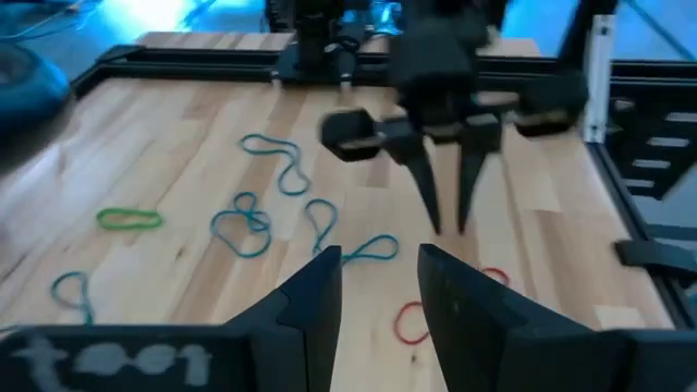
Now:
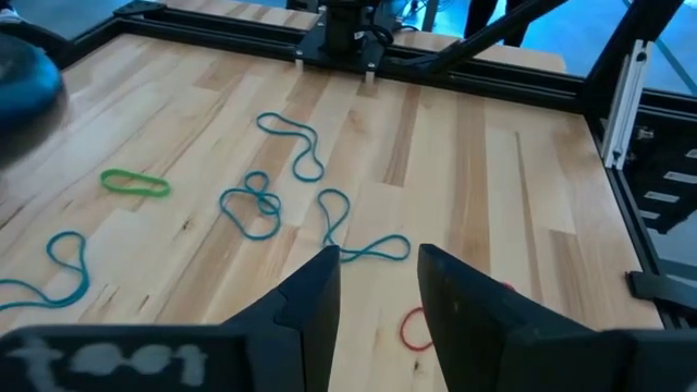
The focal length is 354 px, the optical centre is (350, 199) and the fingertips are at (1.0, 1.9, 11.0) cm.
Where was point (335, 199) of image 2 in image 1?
[322, 209]
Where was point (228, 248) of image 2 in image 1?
[222, 269]
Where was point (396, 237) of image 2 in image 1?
[384, 237]
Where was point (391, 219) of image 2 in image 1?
[378, 221]
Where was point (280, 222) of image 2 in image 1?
[270, 238]
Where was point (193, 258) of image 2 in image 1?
[190, 283]
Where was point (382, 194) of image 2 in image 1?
[367, 198]
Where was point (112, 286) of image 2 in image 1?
[116, 319]
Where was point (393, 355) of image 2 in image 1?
[389, 349]
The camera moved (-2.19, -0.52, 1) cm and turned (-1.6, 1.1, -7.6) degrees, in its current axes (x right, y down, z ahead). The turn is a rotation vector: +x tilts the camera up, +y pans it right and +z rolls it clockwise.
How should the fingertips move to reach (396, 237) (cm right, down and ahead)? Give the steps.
Match in image 1: (384, 237)
Lens distortion: small
Without the rotation = (384, 237) rotated by (1.6, -1.1, 7.6) degrees = (372, 231)
Disparity in x = 372 − 396 = -24 px
Pixels from centre = 372 − 350 = 22 px
Depth = (focal length × move right − pixels from centre × move ahead) ÷ disparity = (354 × (-2.19) − 22 × 1) ÷ (-24) = (-775.26 − 22) ÷ (-24) = -797.26 ÷ (-24) = 33.2 cm
Right of the camera = (x − centre x) × depth ÷ focal length = (396 − 350) × 33.2 ÷ 354 = 4.3 cm
Down from the camera = (y − centre y) × depth ÷ focal length = (237 − 199) × 33.2 ÷ 354 = 3.6 cm
Offset = (right, down, depth) − fingertips = (4.3, 3.6, 33.2) − (1.0, 1.9, 11.0) = (3.3, 1.7, 22.2) cm
Between the fingers? no
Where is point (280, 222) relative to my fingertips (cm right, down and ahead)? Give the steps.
Match in image 1: (270, 238)
Lens distortion: small
Without the rotation = (270, 238) rotated by (1.6, -1.1, 7.6) degrees = (259, 217)
Disparity in x = 259 − 280 = -21 px
Pixels from centre = 259 − 350 = -91 px
Depth = (focal length × move right − pixels from centre × move ahead) ÷ disparity = (354 × (-2.19) − (-91) × 1) ÷ (-21) = (-775.26 − (-91)) ÷ (-21) = -684.26 ÷ (-21) = 32.6 cm
Right of the camera = (x − centre x) × depth ÷ focal length = (280 − 350) × 32.6 ÷ 354 = -6.4 cm
Down from the camera = (y − centre y) × depth ÷ focal length = (222 − 199) × 32.6 ÷ 354 = 2.1 cm
Offset = (right, down, depth) − fingertips = (-6.4, 2.1, 32.6) − (1.0, 1.9, 11.0) = (-7.4, 0.2, 21.6) cm
Between the fingers? no
